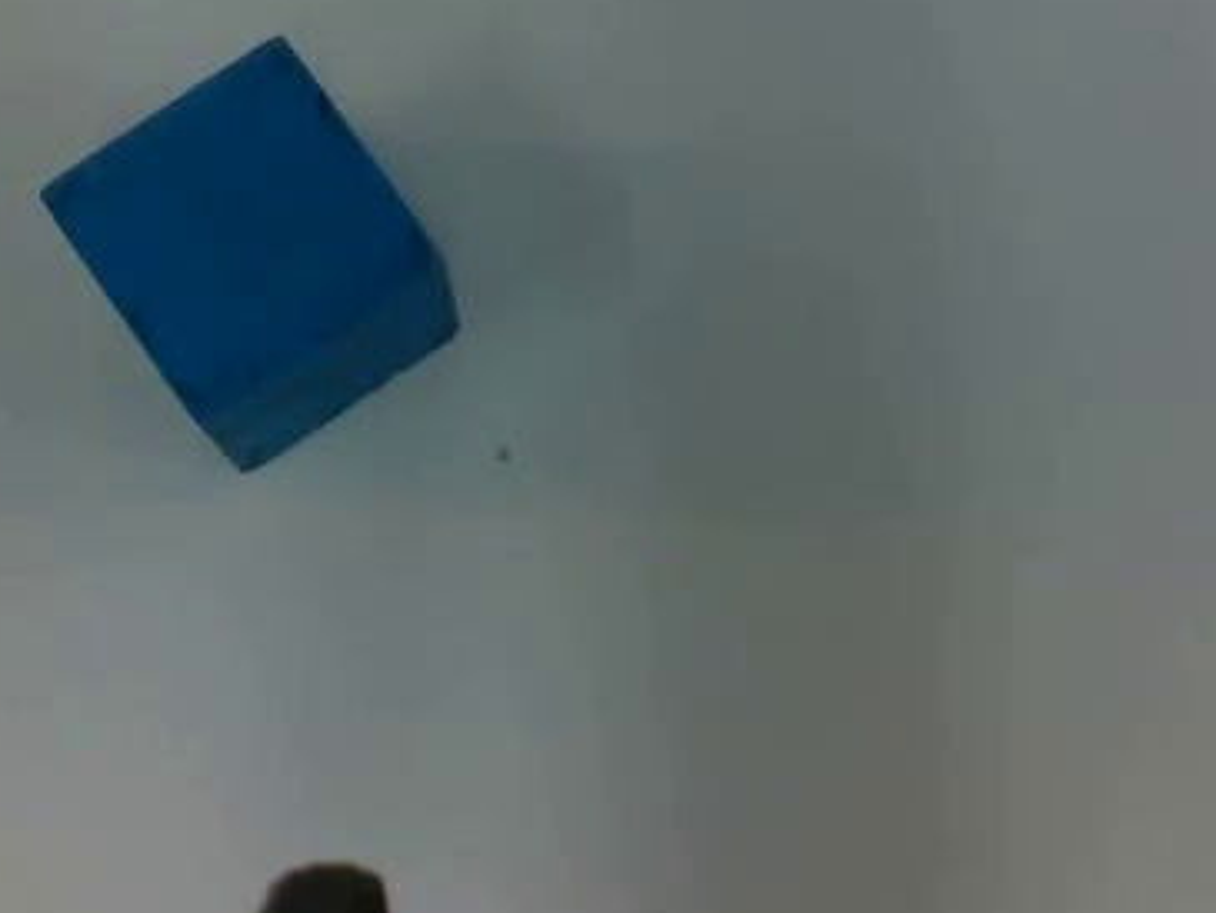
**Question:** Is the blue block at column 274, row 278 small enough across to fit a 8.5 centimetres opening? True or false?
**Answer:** True.

